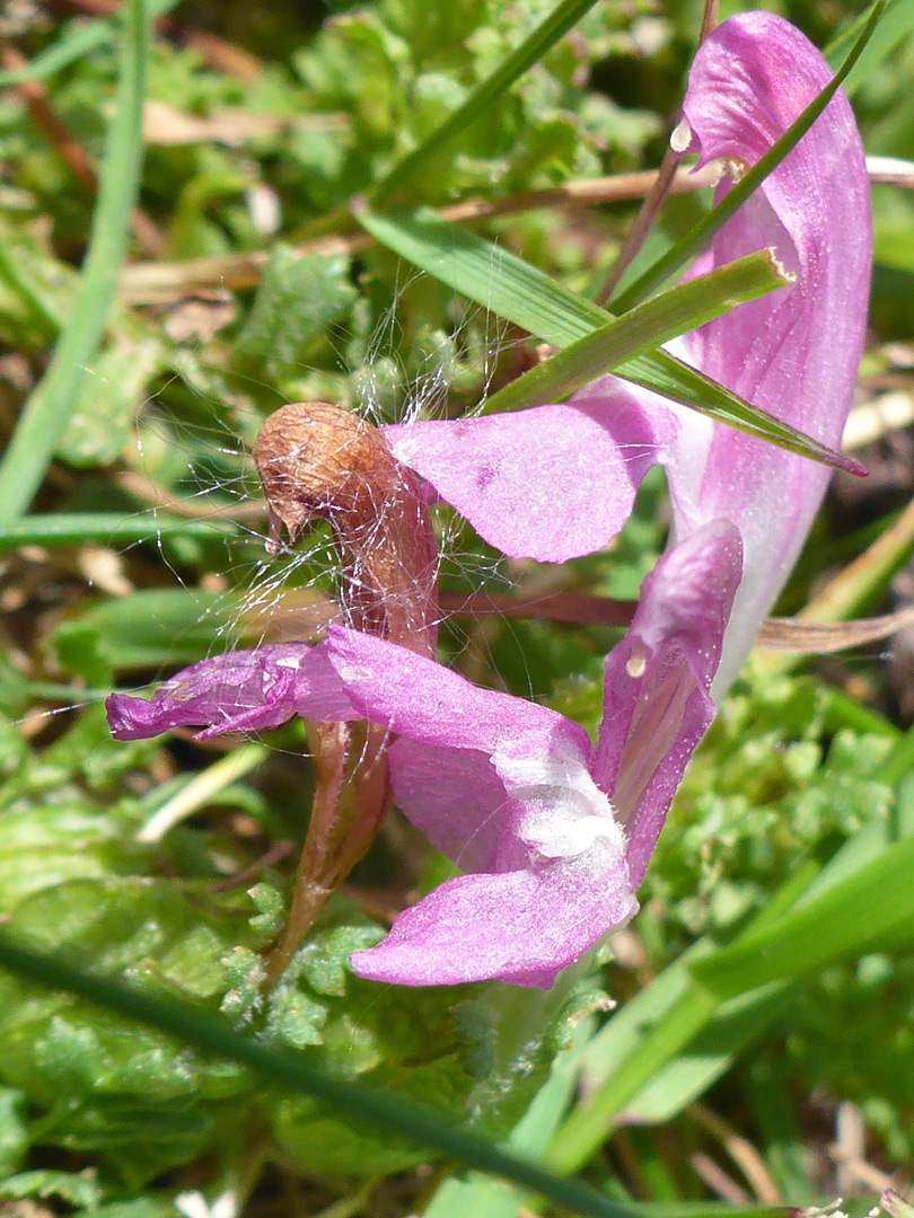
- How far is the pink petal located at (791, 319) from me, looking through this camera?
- 4.6 centimeters
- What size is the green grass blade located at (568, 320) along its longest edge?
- 1.6 centimeters
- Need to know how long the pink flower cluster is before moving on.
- 2.4 centimeters
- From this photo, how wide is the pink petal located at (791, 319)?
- 0.4 centimeters
